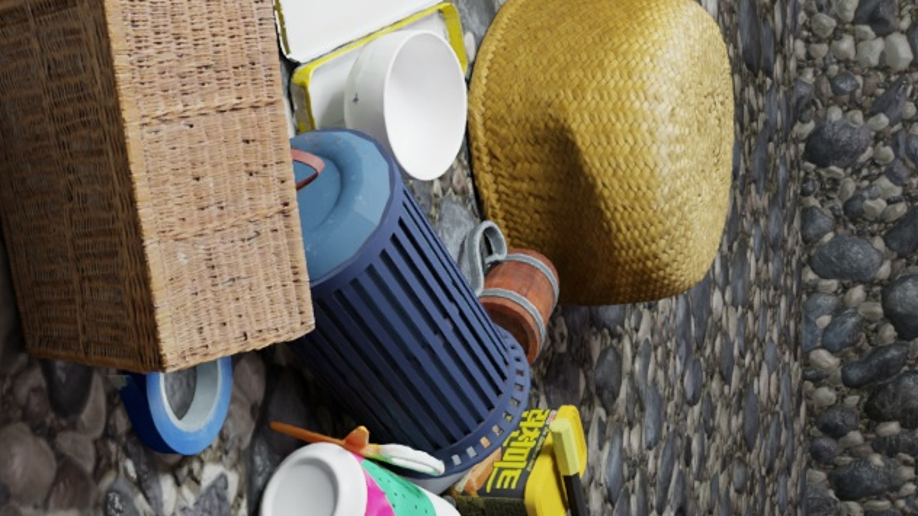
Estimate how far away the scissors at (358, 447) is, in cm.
92.9
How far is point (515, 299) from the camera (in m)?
1.169
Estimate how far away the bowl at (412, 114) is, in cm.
95.6
